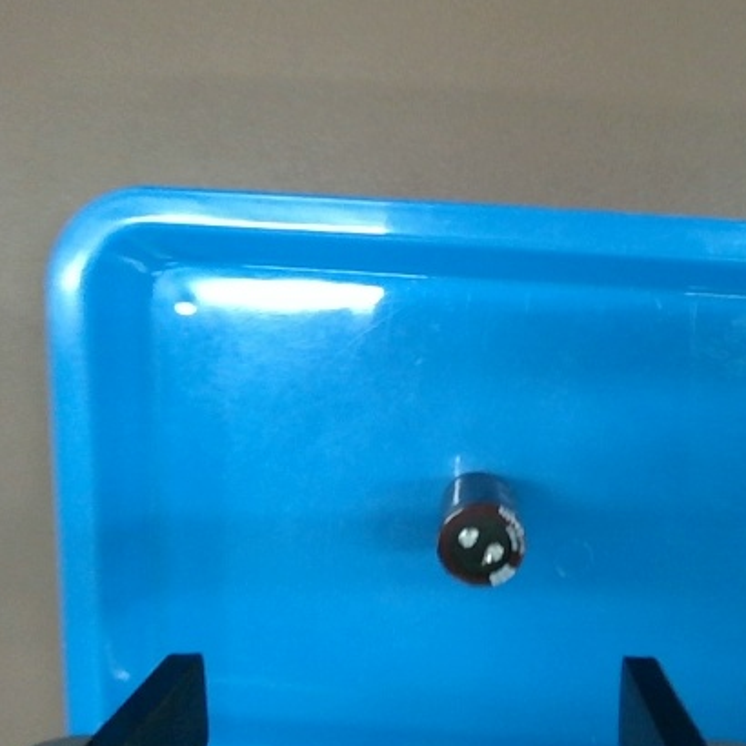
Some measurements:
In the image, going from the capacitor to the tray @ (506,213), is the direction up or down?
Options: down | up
up

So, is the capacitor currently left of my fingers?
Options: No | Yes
No

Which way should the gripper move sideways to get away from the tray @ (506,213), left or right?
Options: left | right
left

